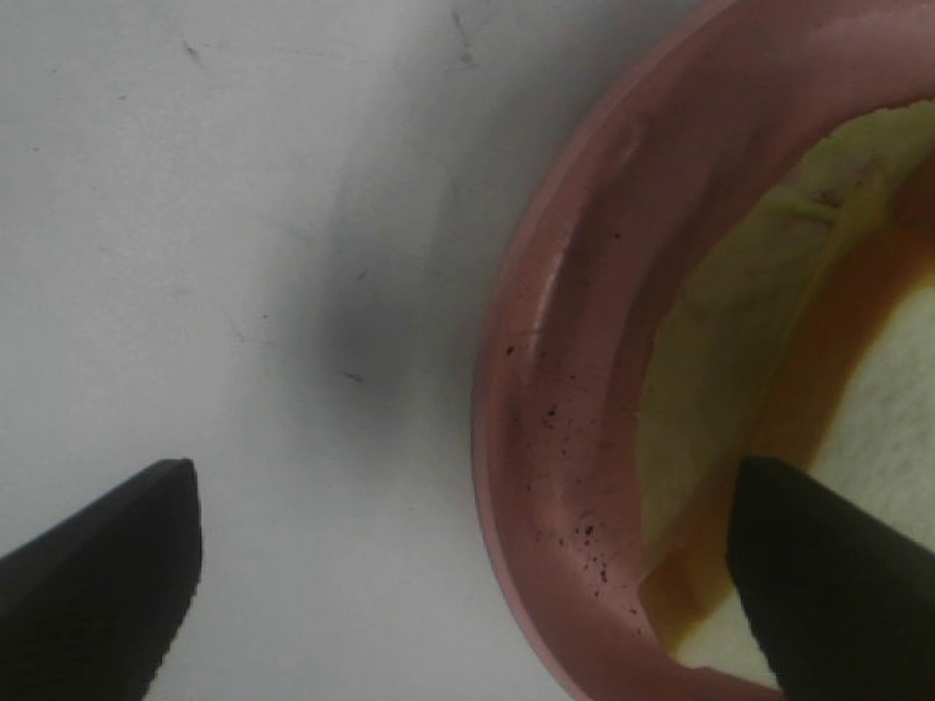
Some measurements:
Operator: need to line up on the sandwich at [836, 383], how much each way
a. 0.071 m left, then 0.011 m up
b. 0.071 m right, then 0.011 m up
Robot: b. 0.071 m right, then 0.011 m up
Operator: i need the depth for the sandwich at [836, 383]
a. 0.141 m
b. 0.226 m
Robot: a. 0.141 m
